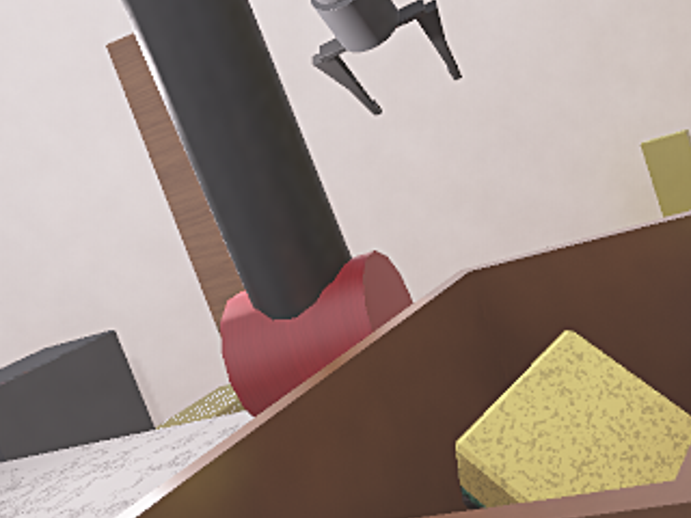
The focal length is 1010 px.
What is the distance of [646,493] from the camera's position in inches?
7.81

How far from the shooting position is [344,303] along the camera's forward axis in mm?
600

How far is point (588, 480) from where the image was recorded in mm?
329

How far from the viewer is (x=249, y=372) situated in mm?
620
